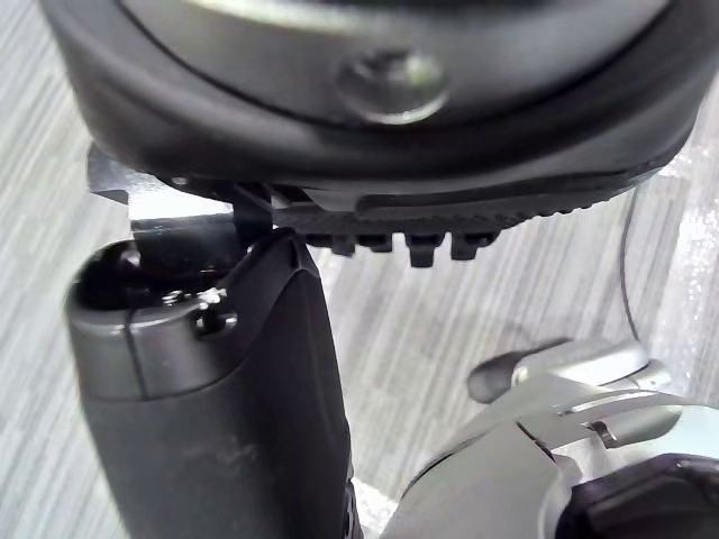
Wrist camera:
Q: Give me the range from the camera to the point at (x=294, y=389). Report lengths in mm. A rough figure will do. Just the number.
A: 65
Q: How much distance separates the camera from the point at (x=697, y=280)? Report lengths in mm. A rough figure will do. Just the number.
A: 519
Q: Estimate depth: the point at (x=244, y=378). Report lengths in mm. A rough figure will do. Just the number.
A: 52
